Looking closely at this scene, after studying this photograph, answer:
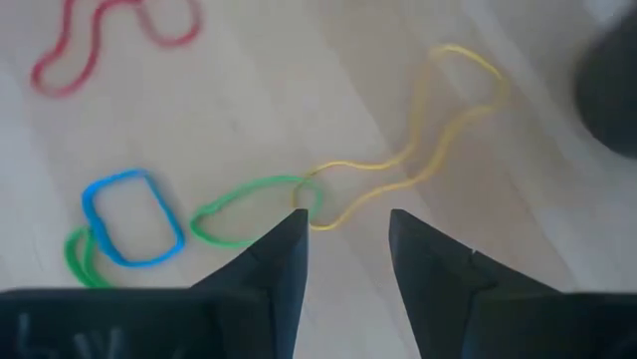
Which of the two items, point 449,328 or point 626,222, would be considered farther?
point 626,222

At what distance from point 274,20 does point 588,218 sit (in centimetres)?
21.3

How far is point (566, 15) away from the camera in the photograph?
18.9 cm

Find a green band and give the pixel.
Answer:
[249,204]

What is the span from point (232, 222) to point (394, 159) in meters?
0.100

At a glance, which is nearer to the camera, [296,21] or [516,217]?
[516,217]

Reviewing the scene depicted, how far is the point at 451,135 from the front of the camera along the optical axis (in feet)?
0.603

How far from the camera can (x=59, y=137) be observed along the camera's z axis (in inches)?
7.93

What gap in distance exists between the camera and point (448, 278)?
0.069 m

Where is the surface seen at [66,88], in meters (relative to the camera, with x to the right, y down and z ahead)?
(-0.161, -0.058, 0.206)

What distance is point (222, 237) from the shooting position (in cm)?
18.5

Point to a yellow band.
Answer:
(438,140)

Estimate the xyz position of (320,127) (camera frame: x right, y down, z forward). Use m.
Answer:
(0.003, -0.030, 0.190)

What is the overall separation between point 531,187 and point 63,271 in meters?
0.273

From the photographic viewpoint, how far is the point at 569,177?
6.93 inches

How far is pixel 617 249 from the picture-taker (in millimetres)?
169

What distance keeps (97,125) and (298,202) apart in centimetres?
13.6

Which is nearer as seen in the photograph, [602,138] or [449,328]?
[449,328]

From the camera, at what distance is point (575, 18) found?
18.8cm
